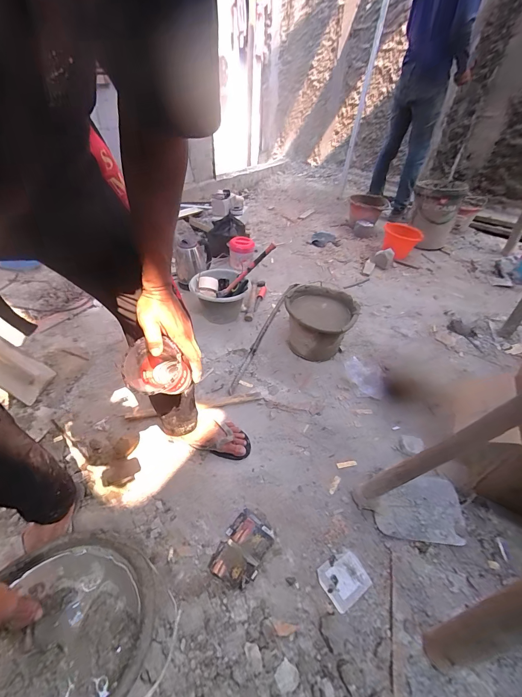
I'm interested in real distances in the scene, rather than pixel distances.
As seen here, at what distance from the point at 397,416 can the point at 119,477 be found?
86.6 centimetres

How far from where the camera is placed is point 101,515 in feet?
2.493

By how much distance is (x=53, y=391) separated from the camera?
3.382 ft

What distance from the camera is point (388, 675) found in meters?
0.584

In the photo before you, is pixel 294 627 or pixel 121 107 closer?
pixel 121 107

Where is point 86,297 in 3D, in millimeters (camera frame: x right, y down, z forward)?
(-796, -231, 1413)

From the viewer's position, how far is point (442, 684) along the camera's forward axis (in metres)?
0.579

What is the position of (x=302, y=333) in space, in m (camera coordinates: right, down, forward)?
(0.158, -0.056, 1.175)

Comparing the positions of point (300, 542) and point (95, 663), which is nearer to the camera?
point (95, 663)

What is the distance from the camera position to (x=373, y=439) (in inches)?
38.08

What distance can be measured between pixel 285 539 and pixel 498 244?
2286mm

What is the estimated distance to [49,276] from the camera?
139.1 centimetres

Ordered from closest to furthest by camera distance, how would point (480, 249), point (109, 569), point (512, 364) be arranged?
point (109, 569), point (512, 364), point (480, 249)

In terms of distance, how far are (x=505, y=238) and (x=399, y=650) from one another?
2.359m

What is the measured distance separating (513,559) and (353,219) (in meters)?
2.002

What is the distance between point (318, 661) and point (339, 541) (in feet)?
0.731

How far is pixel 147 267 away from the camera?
1.540 ft

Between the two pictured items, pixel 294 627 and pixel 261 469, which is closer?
pixel 294 627

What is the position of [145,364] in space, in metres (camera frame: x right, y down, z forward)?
(-0.194, 0.027, 0.518)

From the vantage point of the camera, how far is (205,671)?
1.877 feet

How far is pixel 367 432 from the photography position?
983 millimetres

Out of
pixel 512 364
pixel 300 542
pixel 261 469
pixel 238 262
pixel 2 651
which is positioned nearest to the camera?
pixel 2 651

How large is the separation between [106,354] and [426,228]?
2068 millimetres
